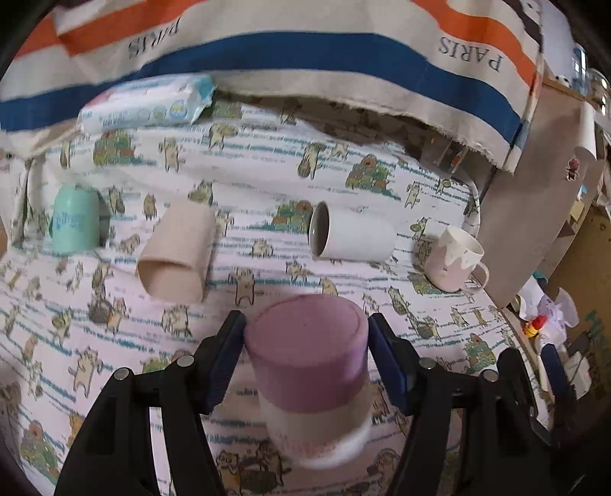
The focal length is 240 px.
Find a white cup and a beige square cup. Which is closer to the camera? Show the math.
White cup: pixel (340, 233), depth: about 29.4 cm
Beige square cup: pixel (175, 259), depth: about 18.6 cm
Comparison: 18.6 < 29.4
Closer to the camera: beige square cup
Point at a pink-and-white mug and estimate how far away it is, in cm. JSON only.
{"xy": [457, 252], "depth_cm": 30.9}
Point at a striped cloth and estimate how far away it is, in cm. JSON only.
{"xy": [401, 74], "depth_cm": 22.3}
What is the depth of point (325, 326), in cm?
9.7
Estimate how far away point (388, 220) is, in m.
0.33
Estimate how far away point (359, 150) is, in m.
0.32
